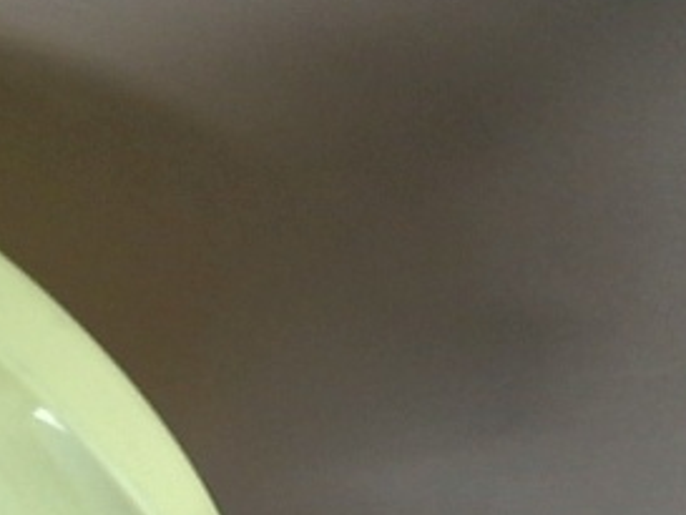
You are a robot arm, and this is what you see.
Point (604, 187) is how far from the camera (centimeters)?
17.2 cm

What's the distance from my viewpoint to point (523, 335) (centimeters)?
19.1 cm

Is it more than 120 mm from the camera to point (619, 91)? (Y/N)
Y

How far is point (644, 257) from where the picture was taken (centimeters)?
17.9 cm

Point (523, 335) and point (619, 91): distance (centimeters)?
5.2 cm

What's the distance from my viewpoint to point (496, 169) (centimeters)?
17.2 cm

